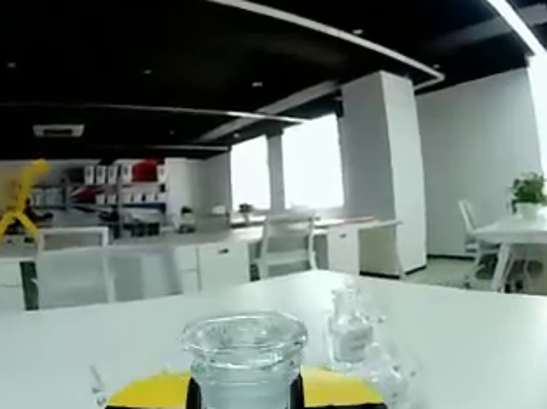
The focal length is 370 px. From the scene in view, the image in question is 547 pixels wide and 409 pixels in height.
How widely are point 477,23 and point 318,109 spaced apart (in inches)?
110.07

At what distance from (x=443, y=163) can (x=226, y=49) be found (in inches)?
137.11

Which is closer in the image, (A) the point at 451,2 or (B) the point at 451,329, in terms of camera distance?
(B) the point at 451,329

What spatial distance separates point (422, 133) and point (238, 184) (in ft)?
9.75

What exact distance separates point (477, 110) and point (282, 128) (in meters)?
3.08

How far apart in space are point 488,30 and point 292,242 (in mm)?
3333

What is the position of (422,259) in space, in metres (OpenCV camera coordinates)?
(1.960, 0.730, 4.545)

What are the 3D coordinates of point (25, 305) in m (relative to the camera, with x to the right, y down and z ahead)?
(-1.507, 0.640, 1.833)

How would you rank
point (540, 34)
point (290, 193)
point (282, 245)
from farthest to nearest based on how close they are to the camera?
point (290, 193) → point (540, 34) → point (282, 245)

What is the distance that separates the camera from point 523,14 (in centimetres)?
297.6

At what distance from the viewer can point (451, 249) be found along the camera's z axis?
4952 mm

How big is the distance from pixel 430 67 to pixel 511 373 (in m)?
4.88

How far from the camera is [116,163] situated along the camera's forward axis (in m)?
5.11

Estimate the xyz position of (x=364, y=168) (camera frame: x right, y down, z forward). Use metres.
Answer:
(1.185, -0.457, 4.682)

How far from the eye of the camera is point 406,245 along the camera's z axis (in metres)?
4.37

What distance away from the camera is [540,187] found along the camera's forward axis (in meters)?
2.35

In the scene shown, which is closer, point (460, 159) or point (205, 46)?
point (205, 46)

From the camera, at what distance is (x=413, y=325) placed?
673 millimetres

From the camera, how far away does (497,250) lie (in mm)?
2190

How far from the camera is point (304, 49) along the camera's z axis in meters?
3.96

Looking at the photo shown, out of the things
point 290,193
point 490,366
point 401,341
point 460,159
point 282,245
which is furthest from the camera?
point 290,193

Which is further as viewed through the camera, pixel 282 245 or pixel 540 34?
pixel 540 34

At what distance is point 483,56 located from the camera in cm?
404.6
